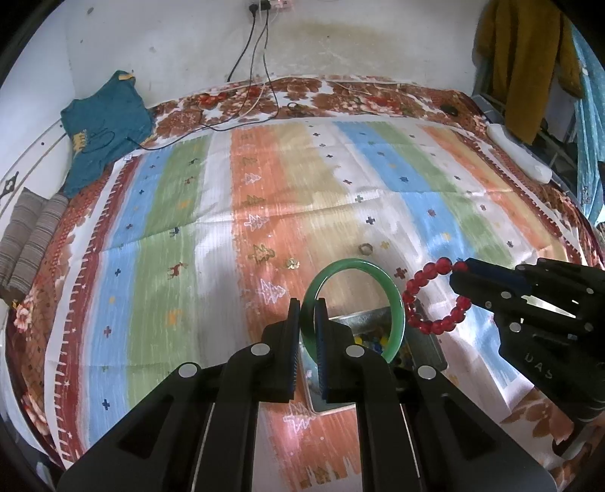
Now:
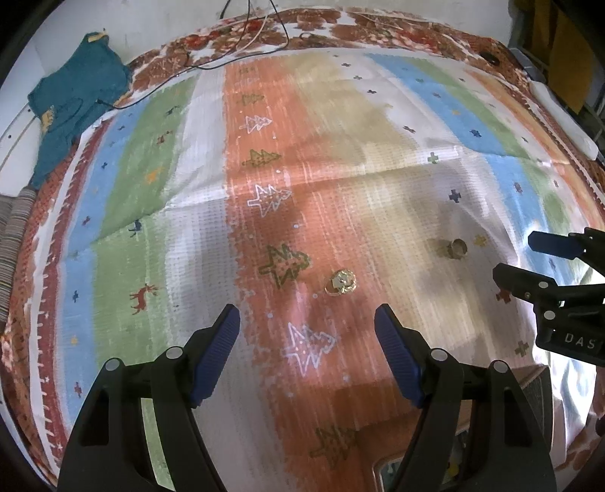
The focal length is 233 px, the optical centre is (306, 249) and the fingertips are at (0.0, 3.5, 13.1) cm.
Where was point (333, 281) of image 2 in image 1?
[286, 262]
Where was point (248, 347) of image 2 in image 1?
[239, 289]
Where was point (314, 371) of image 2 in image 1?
[272, 305]
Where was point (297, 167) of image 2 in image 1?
[273, 206]
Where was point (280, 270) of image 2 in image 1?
[259, 257]
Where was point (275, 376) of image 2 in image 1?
[251, 302]
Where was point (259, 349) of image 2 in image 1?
[244, 290]
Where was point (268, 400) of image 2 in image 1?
[246, 314]
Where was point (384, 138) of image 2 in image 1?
[329, 188]
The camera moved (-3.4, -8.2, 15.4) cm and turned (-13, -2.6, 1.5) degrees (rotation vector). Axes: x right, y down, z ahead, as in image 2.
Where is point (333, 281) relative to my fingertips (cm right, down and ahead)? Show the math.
In image 1: (286, 262)
Lens distortion: small
Without the rotation = (286, 262) rotated by (13, 2.6, -1.5) degrees = (296, 209)
Disparity in y = 209 - 281 = -72 px
Pixels from centre = 209 - 249 = -40 px
Depth = (focal length * move down - pixels from centre * move ahead) / disparity = (233 * (-8.2) - (-40) * 15.4) / (-72) = (-1910.6 - (-616)) / (-72) = -1294.6 / (-72) = 18.0 cm
Right of the camera = (x - centre x) * depth / focal length = (333 - 306) * 18.0 / 233 = 2.1 cm
Down from the camera = (y - centre y) * depth / focal length = (281 - 249) * 18.0 / 233 = 2.5 cm
From the fingertips = (right, down, depth) - fingertips = (2.1, 2.5, 18.0) - (0.0, 3.5, 13.1) = (2.1, -1.0, 4.9) cm
If I closed now, would that point be between the fingertips? no
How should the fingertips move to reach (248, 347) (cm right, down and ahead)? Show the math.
In image 1: (239, 289)
Lens distortion: small
Without the rotation = (239, 289) rotated by (13, 2.6, -1.5) degrees = (252, 237)
Disparity in y = 237 - 347 = -110 px
Pixels from centre = 237 - 249 = -12 px
Depth = (focal length * move down - pixels from centre * move ahead) / disparity = (233 * (-8.2) - (-12) * 15.4) / (-110) = (-1910.6 - (-184.8)) / (-110) = -1725.8 / (-110) = 15.7 cm
Right of the camera: about -4.3 cm
Down from the camera: about 7.1 cm
From the fingertips = (right, down, depth) - fingertips = (-4.3, 7.1, 15.7) - (0.0, 3.5, 13.1) = (-4.3, 3.6, 2.6) cm
If I closed now, would that point be between the fingertips? no
